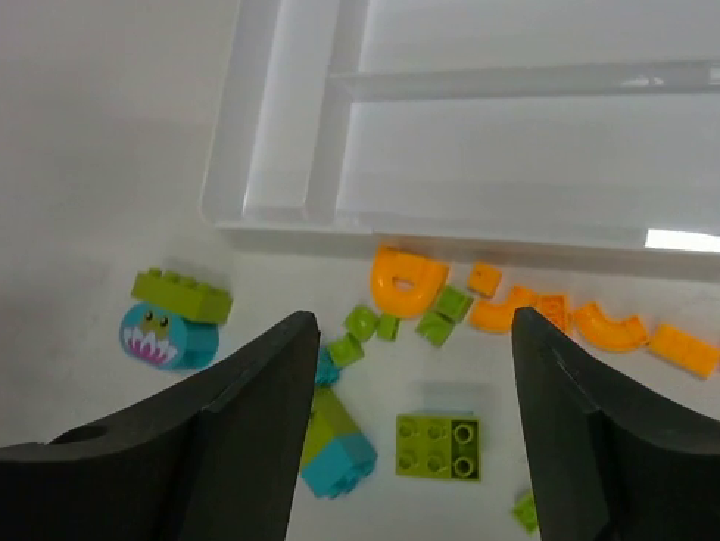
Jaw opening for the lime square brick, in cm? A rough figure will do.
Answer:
3 centimeters
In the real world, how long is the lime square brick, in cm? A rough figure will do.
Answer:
5 centimeters
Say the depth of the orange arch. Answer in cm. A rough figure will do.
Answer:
37 centimeters
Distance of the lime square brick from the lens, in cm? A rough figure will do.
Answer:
30 centimeters
